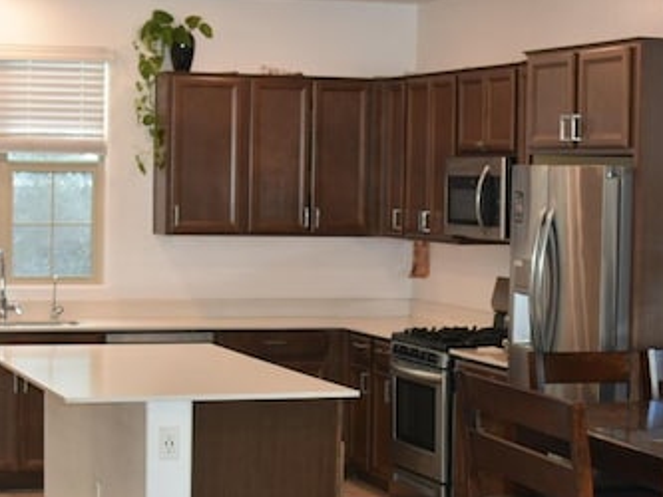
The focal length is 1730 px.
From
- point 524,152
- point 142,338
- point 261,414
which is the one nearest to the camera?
point 261,414

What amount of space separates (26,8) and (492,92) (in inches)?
103

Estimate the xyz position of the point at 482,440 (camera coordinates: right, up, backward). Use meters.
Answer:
(0.45, -0.58, -5.16)

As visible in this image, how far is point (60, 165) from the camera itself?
30.2ft

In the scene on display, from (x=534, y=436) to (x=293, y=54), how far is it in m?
4.23

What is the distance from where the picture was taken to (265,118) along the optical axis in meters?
9.01

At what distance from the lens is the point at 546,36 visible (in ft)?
26.5

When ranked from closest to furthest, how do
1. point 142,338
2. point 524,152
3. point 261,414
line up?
point 261,414, point 524,152, point 142,338

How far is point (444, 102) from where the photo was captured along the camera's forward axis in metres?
8.47

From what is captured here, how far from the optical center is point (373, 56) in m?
9.51

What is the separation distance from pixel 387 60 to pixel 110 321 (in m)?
2.09

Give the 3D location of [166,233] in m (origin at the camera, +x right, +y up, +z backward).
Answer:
(-0.86, 0.08, -9.02)

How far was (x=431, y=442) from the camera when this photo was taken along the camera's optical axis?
25.6 ft

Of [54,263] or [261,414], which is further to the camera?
[54,263]

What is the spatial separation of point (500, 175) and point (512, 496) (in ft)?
8.86

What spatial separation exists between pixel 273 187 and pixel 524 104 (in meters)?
1.81

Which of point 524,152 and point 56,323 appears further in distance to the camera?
point 56,323

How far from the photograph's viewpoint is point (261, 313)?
9.45m

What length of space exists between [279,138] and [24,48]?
1400 millimetres

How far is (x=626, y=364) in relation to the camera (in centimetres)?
582

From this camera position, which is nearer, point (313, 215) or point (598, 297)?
point (598, 297)

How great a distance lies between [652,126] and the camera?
635 cm

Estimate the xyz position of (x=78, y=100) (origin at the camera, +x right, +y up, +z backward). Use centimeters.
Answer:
(-133, 78, -916)
